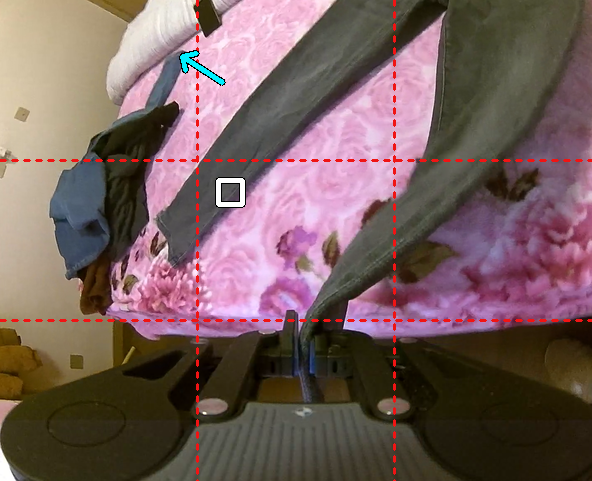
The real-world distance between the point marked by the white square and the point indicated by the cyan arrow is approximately 65.4 centimetres.
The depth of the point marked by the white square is 47.5 centimetres.
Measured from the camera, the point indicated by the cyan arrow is 80.6 centimetres away.
